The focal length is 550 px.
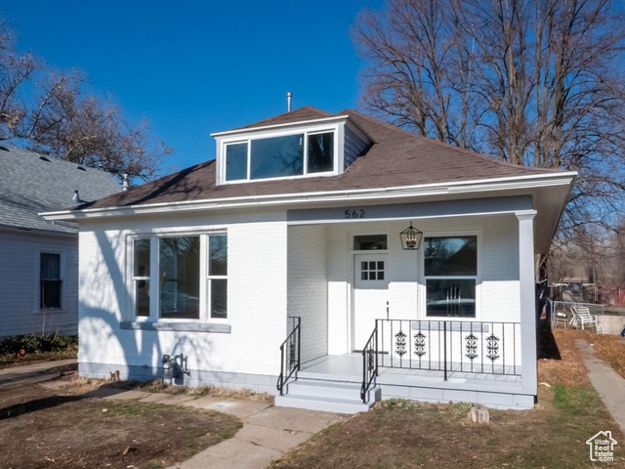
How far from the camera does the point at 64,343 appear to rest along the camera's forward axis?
15539 mm

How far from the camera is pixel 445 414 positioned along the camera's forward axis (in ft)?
24.9

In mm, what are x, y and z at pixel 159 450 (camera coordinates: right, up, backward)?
(-1753, -2482, -6336)

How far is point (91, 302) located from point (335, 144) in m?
5.76

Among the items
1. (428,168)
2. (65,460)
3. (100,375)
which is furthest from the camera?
(100,375)

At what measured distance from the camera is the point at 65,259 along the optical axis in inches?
661

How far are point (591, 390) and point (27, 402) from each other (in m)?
9.43

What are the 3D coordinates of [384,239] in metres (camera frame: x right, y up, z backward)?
(1.40, -0.10, -10.77)

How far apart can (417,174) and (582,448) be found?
4.48 meters

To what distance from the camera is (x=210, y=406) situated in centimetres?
849

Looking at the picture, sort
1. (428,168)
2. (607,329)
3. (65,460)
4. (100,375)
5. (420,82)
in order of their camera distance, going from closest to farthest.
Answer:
(65,460) < (428,168) < (100,375) < (607,329) < (420,82)

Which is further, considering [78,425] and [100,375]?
[100,375]

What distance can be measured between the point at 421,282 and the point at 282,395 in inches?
130

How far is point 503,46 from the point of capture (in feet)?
82.0

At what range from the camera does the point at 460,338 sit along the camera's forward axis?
9617 mm

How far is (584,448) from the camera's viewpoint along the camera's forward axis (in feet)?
20.2

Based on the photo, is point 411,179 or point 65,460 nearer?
point 65,460

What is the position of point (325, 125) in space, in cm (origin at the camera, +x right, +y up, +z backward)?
(24, 199, -1008)

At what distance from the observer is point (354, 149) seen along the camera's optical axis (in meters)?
10.4

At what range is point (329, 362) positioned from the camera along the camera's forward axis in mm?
9945

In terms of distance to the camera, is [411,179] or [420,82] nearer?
[411,179]

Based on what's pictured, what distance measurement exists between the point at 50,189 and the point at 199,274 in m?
10.8

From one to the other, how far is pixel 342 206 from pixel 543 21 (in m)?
19.7
